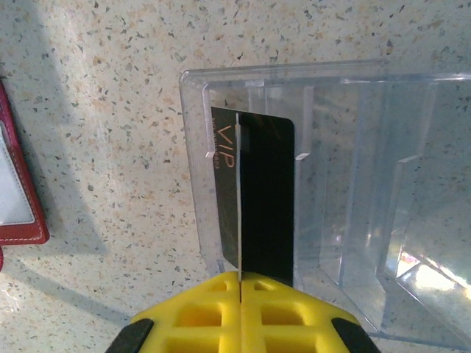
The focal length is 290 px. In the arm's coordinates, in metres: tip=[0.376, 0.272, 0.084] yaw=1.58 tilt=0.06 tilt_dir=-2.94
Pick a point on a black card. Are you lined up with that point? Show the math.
Black card: at (265, 199)
Where the gripper would land: (241, 193)
Offset right in the picture: about 0.007 m
Offset up in the picture: about 0.027 m, after correcting for the viewing angle (in raw pixels, the point is below the landing spot)
Picture right, in the arm's axes = (cos(yaw), sin(yaw)) = (cos(1.58), sin(1.58)) = (-0.009, 1.000)
Picture up, in the arm's axes = (-sin(yaw), cos(yaw)) = (-1.000, -0.009)
Move = offset right * picture right + offset up * picture up = 0.007 * (-0.009, 1.000) + 0.027 * (-1.000, -0.009) = (-0.027, 0.007) m
Goal = tip + move = (0.376, 0.272) + (-0.027, 0.007) = (0.349, 0.279) m
Length of the move = sqrt((-0.027)^2 + 0.007^2) = 0.028 m
Lined up (within 0.02 m)? 0.028 >= 0.02, so no
